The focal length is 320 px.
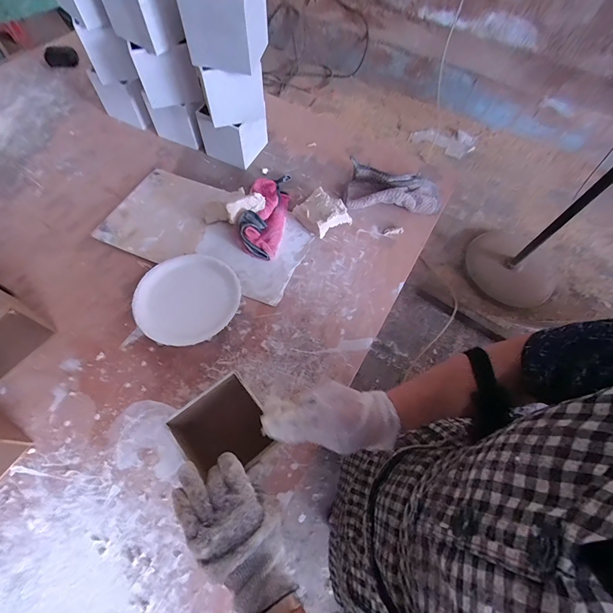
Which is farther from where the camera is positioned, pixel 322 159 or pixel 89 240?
pixel 322 159

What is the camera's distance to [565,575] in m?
0.16

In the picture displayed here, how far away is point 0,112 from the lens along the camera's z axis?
80.9 cm

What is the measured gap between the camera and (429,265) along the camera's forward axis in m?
1.48

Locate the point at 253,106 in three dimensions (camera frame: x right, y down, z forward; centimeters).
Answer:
(-11.0, -41.2, 66.2)

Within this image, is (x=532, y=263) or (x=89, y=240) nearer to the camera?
(x=89, y=240)

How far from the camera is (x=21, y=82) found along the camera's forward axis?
2.868ft

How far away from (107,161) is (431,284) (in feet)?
4.07

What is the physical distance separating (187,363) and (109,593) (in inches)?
11.96

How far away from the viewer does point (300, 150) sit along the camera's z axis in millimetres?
814

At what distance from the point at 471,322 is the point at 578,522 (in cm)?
130.5

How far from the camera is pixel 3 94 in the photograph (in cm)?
84.7

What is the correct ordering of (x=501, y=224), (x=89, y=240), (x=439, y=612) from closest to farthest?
(x=439, y=612) < (x=89, y=240) < (x=501, y=224)

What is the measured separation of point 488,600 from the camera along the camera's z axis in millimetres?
192

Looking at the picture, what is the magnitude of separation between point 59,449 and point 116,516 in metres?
0.14

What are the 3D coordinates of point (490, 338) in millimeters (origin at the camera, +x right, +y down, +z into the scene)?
(780, 138, 1363)

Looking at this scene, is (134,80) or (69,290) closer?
(69,290)

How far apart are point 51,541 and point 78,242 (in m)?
0.51

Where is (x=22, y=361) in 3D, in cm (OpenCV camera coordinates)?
(-47.0, 9.2, 53.1)

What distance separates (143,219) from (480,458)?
2.332ft

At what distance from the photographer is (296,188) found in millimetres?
746

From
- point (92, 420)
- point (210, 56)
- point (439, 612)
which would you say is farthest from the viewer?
point (210, 56)

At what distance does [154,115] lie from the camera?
0.75 meters
